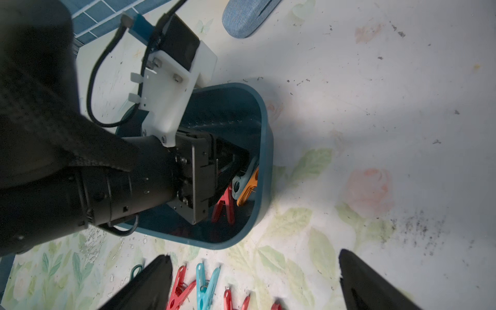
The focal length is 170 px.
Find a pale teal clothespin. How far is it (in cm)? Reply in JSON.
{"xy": [205, 289], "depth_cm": 22.2}
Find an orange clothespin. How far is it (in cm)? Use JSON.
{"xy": [241, 201], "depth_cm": 22.6}
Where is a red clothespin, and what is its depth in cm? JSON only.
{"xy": [179, 293], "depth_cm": 23.4}
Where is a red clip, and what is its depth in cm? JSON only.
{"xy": [228, 297], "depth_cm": 20.9}
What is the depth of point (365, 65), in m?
0.21
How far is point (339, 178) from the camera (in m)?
0.20
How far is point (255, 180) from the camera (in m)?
0.22
